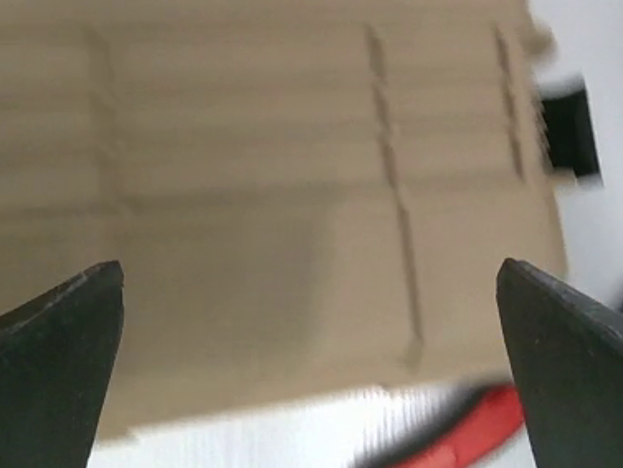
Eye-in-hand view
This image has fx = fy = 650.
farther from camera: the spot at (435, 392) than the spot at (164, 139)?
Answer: Yes.
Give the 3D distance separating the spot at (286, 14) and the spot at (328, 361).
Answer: 10.7 centimeters.
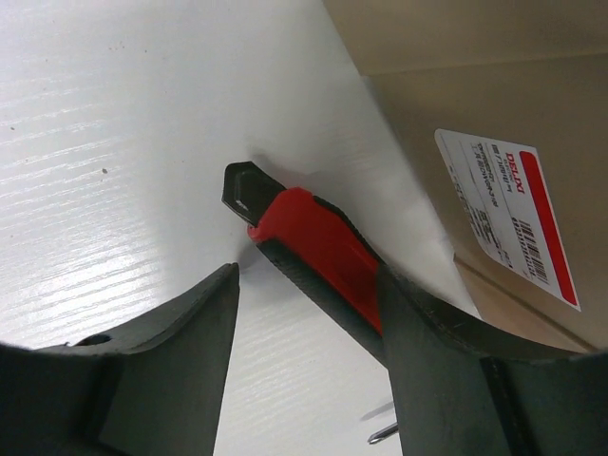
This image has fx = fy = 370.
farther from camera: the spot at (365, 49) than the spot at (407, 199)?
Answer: No.
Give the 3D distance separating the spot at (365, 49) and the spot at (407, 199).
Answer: 6.8 centimeters.
